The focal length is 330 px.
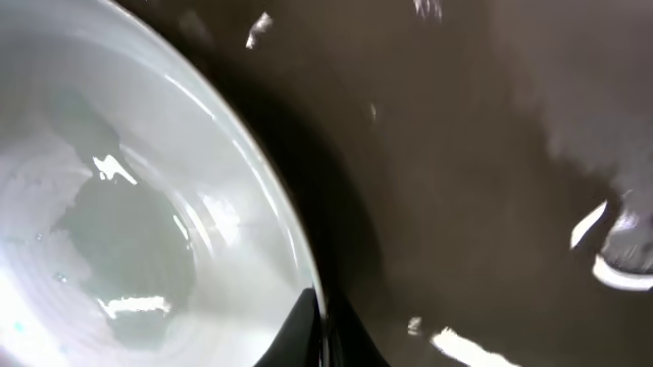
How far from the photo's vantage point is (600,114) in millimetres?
72

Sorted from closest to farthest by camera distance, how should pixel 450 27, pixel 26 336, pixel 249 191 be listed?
pixel 450 27 → pixel 249 191 → pixel 26 336

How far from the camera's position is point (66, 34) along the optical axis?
0.092 metres

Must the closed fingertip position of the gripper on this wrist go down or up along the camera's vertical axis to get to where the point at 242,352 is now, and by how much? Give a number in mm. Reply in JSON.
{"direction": "down", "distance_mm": 22}

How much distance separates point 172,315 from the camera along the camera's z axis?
0.377ft

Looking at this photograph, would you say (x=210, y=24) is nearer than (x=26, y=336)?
Yes

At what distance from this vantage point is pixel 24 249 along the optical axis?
12.1 centimetres

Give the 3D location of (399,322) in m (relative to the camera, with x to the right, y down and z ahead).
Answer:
(0.023, 0.043, 0.100)

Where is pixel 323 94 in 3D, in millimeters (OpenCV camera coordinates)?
(0, -22, 85)

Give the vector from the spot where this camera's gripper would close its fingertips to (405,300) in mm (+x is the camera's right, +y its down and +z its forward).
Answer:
(24, 0, 3)

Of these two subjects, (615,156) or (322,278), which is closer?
(615,156)

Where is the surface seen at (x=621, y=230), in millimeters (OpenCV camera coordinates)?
(71, 12, 78)

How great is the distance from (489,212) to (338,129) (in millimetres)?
44

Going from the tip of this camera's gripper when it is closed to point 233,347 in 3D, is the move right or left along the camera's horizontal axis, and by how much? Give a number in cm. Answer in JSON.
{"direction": "left", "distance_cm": 3.0}

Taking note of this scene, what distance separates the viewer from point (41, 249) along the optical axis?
0.120 metres

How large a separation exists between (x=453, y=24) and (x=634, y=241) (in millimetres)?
67

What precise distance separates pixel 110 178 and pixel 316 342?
81 millimetres

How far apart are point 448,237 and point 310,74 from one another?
56 millimetres

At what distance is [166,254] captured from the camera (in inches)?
4.22

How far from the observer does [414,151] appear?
84 mm

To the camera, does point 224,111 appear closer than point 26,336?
Yes

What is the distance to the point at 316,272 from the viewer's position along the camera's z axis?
0.316 ft

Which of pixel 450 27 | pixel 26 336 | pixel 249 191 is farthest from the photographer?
pixel 26 336

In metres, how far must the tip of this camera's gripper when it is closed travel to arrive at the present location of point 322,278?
0.008

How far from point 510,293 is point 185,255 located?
0.318ft

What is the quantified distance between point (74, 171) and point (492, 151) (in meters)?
0.124

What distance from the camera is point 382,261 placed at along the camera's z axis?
0.313 ft
